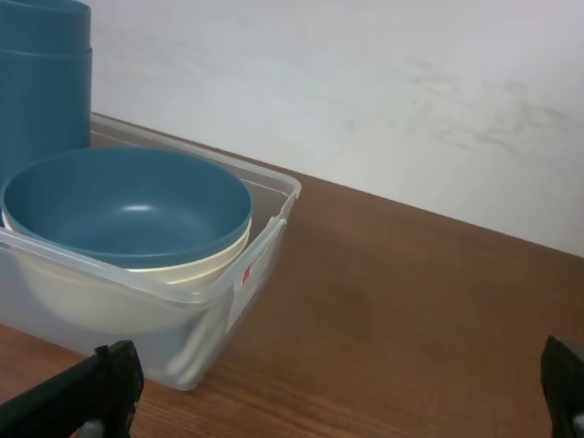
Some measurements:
the container at pixel (195, 314) side relative to gripper (left/right): Left.
fingers to the container at pixel (195, 314) forward along the approach axis: 110 millimetres.
